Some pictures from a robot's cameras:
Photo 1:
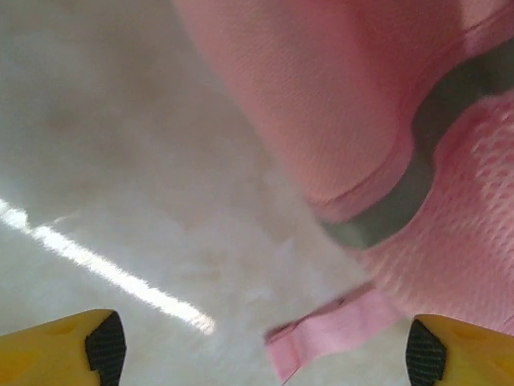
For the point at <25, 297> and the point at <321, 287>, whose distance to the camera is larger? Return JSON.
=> {"estimate": "point at <321, 287>"}
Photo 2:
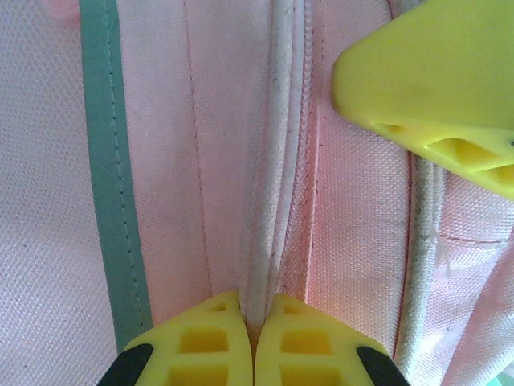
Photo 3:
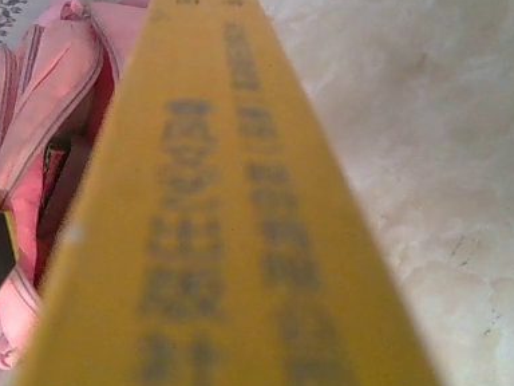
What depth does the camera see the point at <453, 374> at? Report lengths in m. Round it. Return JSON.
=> {"estimate_m": 0.26}
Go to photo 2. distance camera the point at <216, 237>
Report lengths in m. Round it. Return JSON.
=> {"estimate_m": 0.10}
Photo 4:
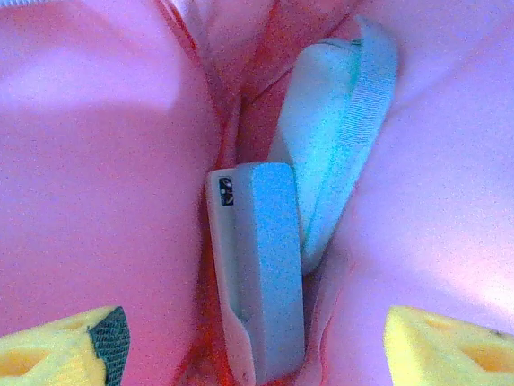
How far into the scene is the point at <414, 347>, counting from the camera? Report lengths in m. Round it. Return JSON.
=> {"estimate_m": 0.08}
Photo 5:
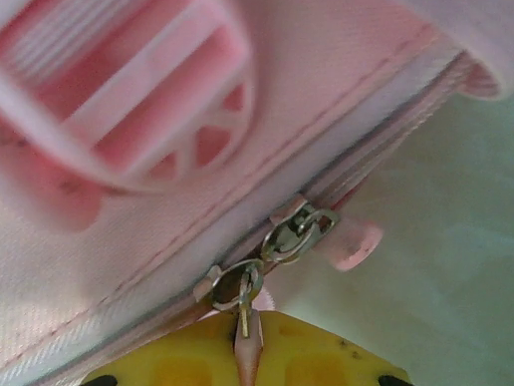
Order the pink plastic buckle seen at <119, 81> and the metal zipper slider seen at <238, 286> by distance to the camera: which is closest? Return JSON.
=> {"estimate": "pink plastic buckle"}
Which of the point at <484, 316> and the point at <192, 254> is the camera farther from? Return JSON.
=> {"estimate": "point at <484, 316>"}
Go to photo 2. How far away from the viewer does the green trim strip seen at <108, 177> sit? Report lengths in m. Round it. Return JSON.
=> {"estimate_m": 0.10}
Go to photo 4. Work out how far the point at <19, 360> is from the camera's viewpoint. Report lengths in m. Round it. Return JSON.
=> {"estimate_m": 0.07}
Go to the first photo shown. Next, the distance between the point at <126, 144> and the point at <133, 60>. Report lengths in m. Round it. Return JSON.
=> {"estimate_m": 0.03}
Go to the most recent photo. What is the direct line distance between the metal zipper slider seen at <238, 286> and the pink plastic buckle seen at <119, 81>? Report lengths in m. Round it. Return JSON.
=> {"estimate_m": 0.05}
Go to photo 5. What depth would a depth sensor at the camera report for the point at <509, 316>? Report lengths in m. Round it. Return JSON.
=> {"estimate_m": 0.10}
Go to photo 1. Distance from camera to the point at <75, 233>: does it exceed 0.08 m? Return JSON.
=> {"estimate": true}
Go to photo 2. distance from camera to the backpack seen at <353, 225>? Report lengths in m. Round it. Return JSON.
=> {"estimate_m": 0.09}
